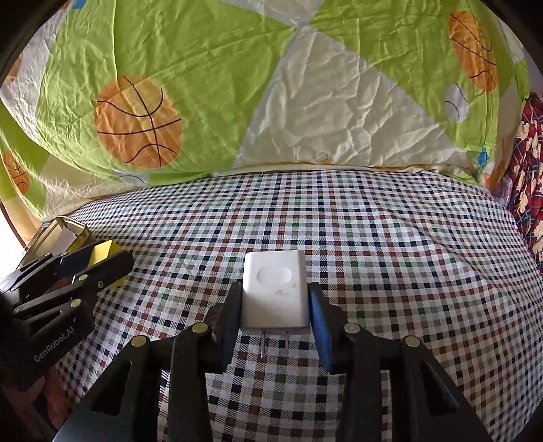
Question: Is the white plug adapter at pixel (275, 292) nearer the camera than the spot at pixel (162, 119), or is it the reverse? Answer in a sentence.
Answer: The white plug adapter at pixel (275, 292) is in front.

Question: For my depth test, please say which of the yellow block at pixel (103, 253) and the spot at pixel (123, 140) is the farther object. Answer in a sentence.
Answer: The spot at pixel (123, 140) is the farther one.

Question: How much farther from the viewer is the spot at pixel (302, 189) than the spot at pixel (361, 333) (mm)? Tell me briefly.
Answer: Approximately 189 mm.

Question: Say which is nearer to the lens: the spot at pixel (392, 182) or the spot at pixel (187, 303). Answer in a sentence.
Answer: That's the spot at pixel (187, 303).

